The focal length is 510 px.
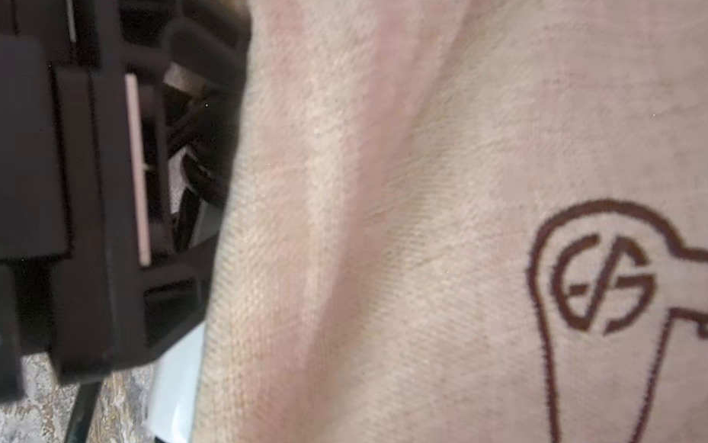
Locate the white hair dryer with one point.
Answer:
[174,401]

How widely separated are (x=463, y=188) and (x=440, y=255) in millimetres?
14

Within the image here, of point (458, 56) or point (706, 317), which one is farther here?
point (706, 317)

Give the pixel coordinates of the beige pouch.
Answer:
(468,152)

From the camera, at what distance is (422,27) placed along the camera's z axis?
11.7cm

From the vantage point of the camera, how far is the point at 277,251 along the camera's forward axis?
0.09 metres

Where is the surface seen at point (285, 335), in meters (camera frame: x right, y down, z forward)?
(-0.013, 0.020, 0.094)

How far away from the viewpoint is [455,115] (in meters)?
0.12

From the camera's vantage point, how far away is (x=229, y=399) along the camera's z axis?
85 millimetres

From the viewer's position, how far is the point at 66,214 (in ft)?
0.25

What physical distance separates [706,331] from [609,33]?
70 mm

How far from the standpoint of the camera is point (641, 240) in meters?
0.14

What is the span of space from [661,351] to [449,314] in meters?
0.06

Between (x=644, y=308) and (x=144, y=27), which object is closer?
(x=144, y=27)

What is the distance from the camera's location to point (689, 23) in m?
0.15

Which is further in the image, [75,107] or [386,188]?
[386,188]

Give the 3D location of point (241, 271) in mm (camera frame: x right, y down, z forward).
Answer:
(-20, 8, 88)

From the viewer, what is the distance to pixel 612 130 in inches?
5.28
